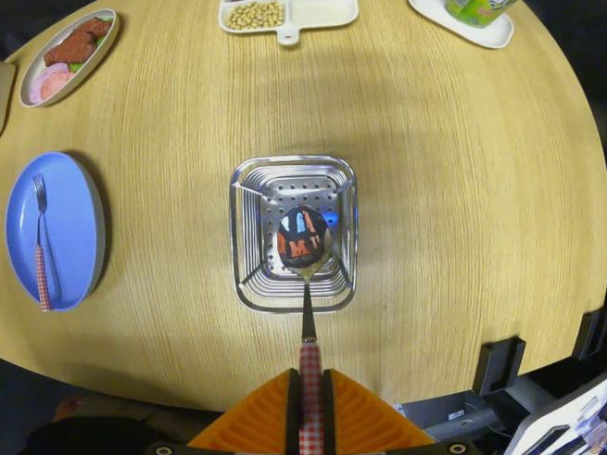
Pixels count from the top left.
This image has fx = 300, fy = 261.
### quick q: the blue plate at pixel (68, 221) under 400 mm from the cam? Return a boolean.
true

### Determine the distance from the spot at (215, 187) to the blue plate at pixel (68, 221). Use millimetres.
199

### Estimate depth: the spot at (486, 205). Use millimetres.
257

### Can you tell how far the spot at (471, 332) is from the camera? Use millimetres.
264

